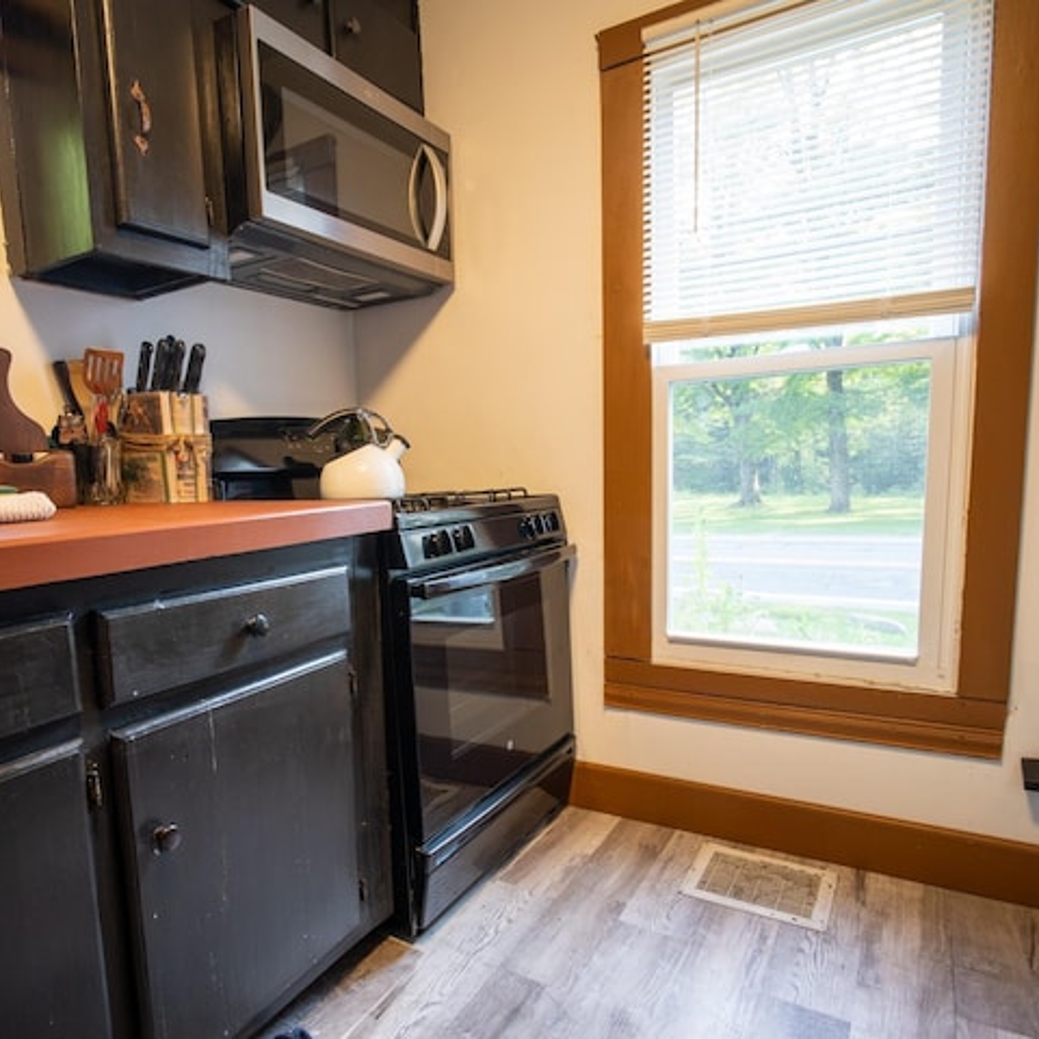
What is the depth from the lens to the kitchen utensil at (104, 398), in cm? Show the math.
Edges: (102, 348), (102, 437)
Actual size across the line of sight ≈ 19.6 cm
Apparent size = 437 - 348 = 89 px
Focal length ≈ 640 px
Depth = focal length · actual size / apparent size = 640 · 19.6 / 89 = 140.9 cm
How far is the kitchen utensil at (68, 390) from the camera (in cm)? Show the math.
Edges: (65, 360), (72, 413)
Actual size across the line of sight ≈ 11.7 cm
Apparent size = √((72 - 65)² + (413 - 360)²) = 53 px
Depth = focal length · actual size / apparent size = 640 · 11.7 / 53 = 141.3 cm
